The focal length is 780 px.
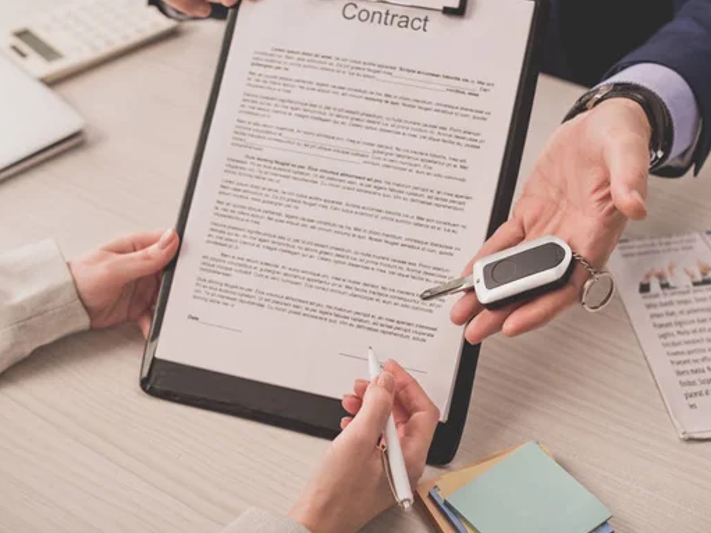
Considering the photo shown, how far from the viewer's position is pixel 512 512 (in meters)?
0.68

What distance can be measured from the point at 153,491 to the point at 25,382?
192 millimetres

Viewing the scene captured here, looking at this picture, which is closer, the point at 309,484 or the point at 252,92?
the point at 309,484

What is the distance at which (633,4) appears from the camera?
52.8 inches

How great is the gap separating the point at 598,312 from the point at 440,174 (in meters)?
0.24

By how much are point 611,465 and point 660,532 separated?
71 mm

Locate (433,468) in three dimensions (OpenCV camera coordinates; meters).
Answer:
(0.07, 0.19, 0.74)

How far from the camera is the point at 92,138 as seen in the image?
102cm

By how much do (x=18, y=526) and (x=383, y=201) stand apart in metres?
0.46

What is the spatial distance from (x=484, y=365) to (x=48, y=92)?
2.18ft

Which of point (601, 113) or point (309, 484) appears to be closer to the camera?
point (309, 484)

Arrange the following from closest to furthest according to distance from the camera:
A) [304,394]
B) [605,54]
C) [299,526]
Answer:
[299,526] < [304,394] < [605,54]

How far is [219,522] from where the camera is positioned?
0.69m

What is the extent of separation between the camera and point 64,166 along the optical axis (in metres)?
0.99

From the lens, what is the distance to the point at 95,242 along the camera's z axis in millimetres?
905

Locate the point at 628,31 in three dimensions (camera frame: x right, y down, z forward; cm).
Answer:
(47, -41, 137)

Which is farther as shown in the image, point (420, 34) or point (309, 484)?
point (420, 34)

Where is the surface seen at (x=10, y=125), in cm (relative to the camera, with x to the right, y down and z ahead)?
(-44, -18, 98)

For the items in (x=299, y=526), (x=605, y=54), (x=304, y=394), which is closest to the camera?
(x=299, y=526)

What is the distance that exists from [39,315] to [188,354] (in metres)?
0.16

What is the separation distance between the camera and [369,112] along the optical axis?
0.82 meters

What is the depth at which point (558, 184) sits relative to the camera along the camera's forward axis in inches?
34.3

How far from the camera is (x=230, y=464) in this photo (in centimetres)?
73
